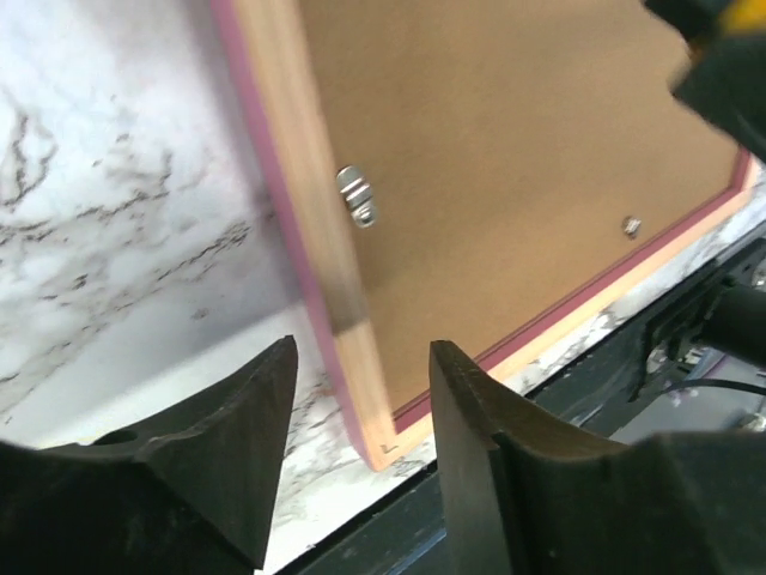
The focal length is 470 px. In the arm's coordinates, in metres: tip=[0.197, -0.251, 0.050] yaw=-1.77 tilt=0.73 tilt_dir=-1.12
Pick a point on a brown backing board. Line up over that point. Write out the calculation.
Brown backing board: at (509, 128)
Where the gripper would land: (337, 329)
Offset right in the picture ≈ 0.084 m
Offset up in the picture ≈ 0.060 m
Picture right, in the arm's axes = (cos(yaw), sin(yaw)) = (cos(-1.77), sin(-1.77)) = (-0.198, -0.980)
Picture up, in the arm's axes = (-sin(yaw), cos(yaw)) = (0.980, -0.198)
Move = offset right × picture right + offset up × picture up = 0.084 × (-0.198, -0.980) + 0.060 × (0.980, -0.198) = (0.042, -0.094) m
New position = tip + move = (0.197, -0.251) + (0.042, -0.094) = (0.239, -0.345) m
Length of the move = √(0.042² + (-0.094)²) = 0.103 m
Lined up before moving (within 0.02 m)? 0.103 ≥ 0.02, so no
